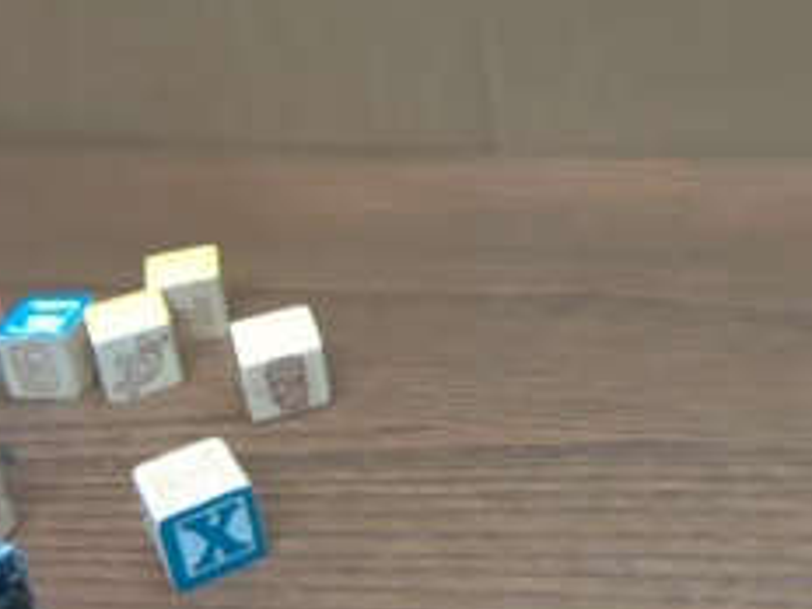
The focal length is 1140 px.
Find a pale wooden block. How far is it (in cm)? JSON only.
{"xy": [281, 344], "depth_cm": 42.9}
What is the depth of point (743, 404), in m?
0.428
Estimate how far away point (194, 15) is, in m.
0.663
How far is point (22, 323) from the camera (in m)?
0.452
